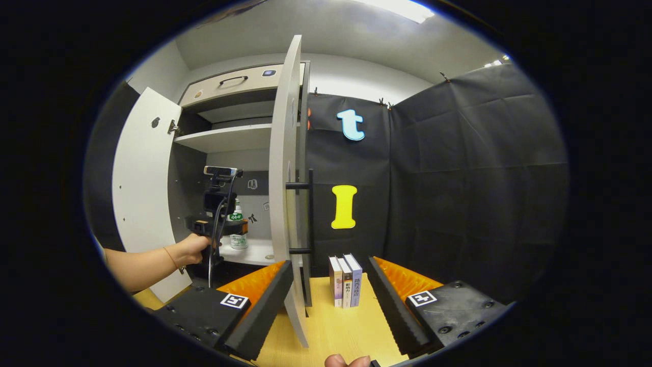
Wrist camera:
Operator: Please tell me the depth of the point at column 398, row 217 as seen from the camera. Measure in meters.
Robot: 1.008
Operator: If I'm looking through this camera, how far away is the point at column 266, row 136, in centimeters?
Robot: 52.6
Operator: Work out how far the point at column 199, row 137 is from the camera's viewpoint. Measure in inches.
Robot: 16.6
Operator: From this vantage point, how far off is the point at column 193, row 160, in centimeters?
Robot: 53.7
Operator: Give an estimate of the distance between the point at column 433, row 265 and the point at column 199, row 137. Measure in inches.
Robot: 50.1
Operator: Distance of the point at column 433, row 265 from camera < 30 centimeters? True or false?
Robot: false
